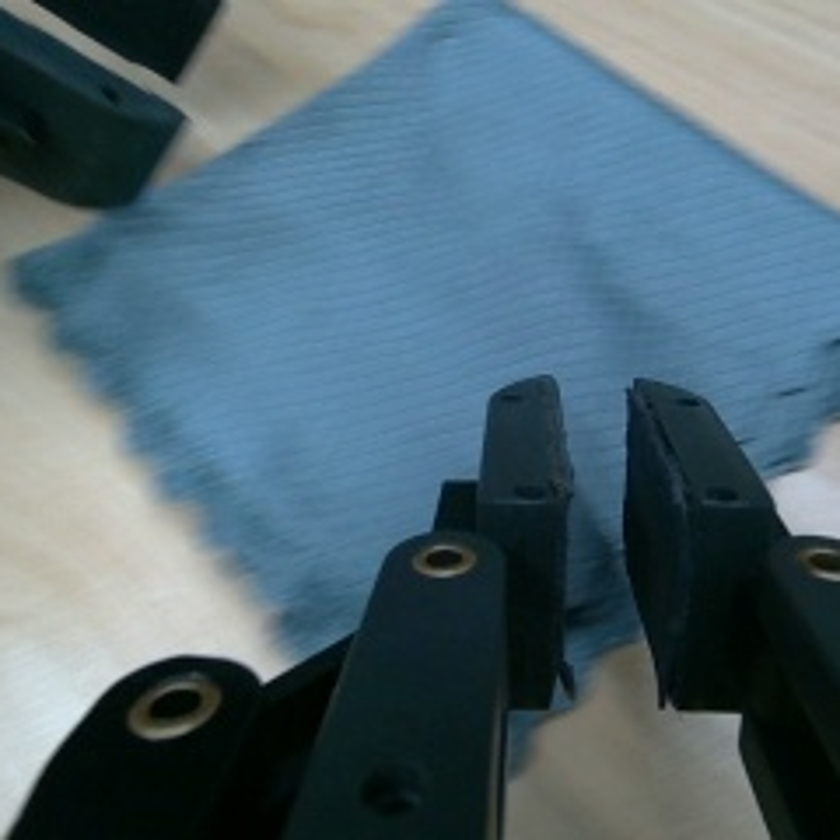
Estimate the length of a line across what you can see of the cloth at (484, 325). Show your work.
True size: about 12.8 cm
Opposite edges: (211, 540), (720, 140)
Size in the image = sqrt((720 - 211)^2 + (540 - 140)^2) = 647 px
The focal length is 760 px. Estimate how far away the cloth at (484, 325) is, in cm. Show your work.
Distance from the camera = focal length * true size / size in the image = 760 * 12.8 / 647 = 15.0 cm
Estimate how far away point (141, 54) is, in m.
0.15
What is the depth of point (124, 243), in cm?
15.0
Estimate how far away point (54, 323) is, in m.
0.15
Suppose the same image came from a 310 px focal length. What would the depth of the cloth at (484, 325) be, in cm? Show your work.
Distance from the camera = focal length * true size / size in the image = 310 * 12.8 / 647 = 6.1 cm
